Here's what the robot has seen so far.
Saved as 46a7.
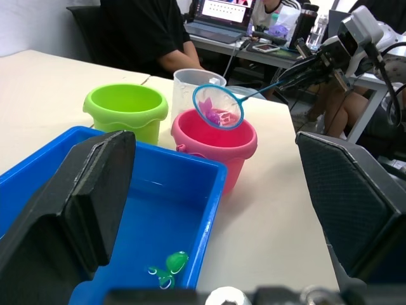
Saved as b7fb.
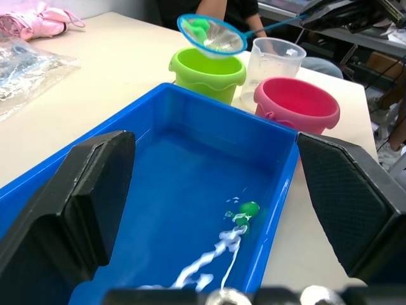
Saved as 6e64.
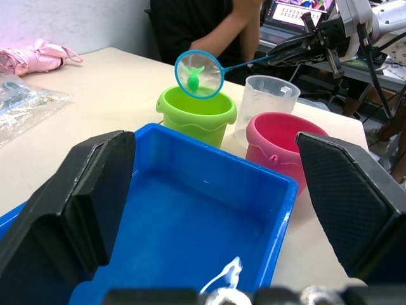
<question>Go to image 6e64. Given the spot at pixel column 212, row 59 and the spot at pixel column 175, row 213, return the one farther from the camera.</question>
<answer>The spot at pixel column 212, row 59 sits farther back.</answer>
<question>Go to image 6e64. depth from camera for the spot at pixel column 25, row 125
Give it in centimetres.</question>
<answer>41.5 cm or so.</answer>
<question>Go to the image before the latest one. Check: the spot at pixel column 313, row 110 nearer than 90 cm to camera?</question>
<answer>yes</answer>
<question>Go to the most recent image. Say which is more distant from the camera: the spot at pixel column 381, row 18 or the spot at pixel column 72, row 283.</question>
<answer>The spot at pixel column 381, row 18 is deeper.</answer>
